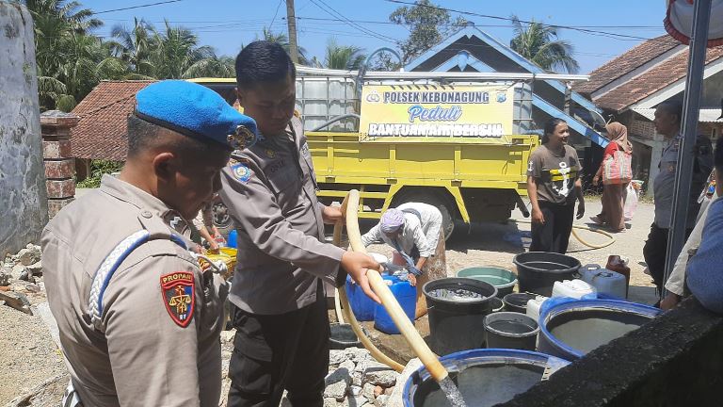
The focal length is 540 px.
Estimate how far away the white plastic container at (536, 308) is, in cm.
374.8
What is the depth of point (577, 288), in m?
3.809
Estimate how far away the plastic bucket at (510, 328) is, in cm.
346.2
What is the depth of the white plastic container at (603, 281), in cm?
443.4
